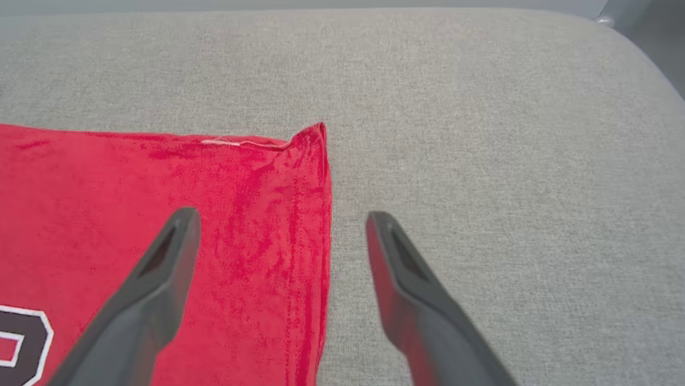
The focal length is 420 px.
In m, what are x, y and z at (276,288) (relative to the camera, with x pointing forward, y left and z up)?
(0.228, 0.036, -0.053)

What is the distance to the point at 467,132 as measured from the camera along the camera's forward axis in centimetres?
31.6

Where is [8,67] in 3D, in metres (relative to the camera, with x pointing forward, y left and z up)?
(0.318, 0.293, 0.112)

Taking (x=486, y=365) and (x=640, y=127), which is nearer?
(x=486, y=365)

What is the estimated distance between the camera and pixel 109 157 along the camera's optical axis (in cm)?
26.2

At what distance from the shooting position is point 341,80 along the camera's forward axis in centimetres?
33.6

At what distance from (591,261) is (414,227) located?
10.0cm

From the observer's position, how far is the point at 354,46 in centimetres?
37.2

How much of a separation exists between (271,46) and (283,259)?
0.694ft

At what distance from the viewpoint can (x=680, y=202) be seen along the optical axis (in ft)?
0.996

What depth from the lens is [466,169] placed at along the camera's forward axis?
29.4 cm

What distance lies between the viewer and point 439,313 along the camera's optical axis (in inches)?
3.14

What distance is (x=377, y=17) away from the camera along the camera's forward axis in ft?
1.353

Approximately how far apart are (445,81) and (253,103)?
153mm

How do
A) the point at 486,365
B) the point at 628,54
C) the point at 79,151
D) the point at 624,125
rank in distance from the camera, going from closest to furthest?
the point at 486,365 → the point at 79,151 → the point at 624,125 → the point at 628,54

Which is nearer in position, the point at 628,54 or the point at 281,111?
the point at 281,111

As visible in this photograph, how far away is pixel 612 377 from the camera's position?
23.1 cm

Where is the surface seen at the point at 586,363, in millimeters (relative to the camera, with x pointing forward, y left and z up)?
(233, -120, -85)

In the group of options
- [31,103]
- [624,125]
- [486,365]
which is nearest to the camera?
[486,365]

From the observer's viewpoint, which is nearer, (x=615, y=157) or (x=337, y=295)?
(x=337, y=295)

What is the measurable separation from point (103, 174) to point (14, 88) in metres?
0.144

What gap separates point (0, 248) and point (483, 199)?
299 millimetres

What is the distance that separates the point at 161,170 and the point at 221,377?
0.135 meters
